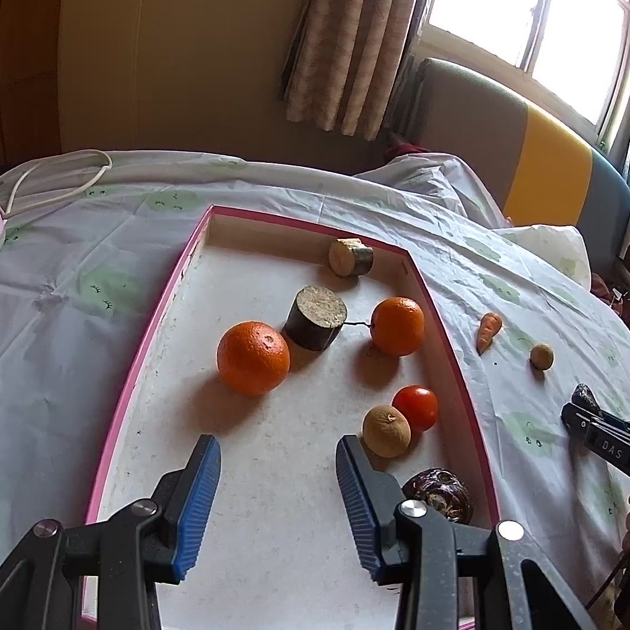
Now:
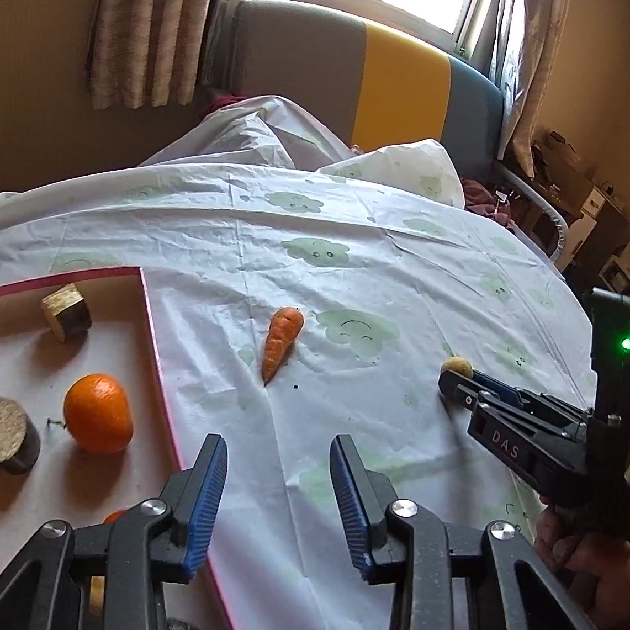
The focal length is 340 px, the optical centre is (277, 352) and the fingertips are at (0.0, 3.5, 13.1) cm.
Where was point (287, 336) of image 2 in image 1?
[494, 330]
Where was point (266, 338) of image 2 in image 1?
[478, 328]
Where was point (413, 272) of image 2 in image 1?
[557, 324]
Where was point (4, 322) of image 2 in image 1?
[277, 247]
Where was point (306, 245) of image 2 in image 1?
[494, 282]
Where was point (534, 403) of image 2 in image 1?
out of view
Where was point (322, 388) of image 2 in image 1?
[509, 371]
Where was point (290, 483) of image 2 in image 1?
[498, 416]
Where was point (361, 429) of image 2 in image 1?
[530, 403]
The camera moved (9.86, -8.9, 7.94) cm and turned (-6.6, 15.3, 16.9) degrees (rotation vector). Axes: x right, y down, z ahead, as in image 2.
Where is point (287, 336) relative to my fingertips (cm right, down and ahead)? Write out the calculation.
Same point in image 1: (494, 330)
Lens distortion: too large to triangulate
Depth by eye ≈ 22.2 cm
Right of the camera = (x - centre x) × depth / focal length = (287 - 277) × 22.2 / 340 = 0.7 cm
Down from the camera = (y - centre y) × depth / focal length = (336 - 352) × 22.2 / 340 = -1.0 cm
Offset = (right, down, depth) - fingertips = (0.7, -1.0, 22.2) - (0.0, 3.5, 13.1) = (0.7, -4.5, 9.1) cm
Would closing now pinch that exact spot? no
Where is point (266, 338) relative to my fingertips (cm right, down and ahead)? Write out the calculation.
Same point in image 1: (478, 328)
Lens distortion: too large to triangulate
Depth by eye ≈ 22.3 cm
Right of the camera = (x - centre x) × depth / focal length = (266 - 277) × 22.3 / 340 = -0.7 cm
Down from the camera = (y - centre y) × depth / focal length = (338 - 352) × 22.3 / 340 = -0.9 cm
Offset = (right, down, depth) - fingertips = (-0.7, -0.9, 22.3) - (0.0, 3.5, 13.1) = (-0.7, -4.4, 9.2) cm
Would closing now pinch that exact spot? no
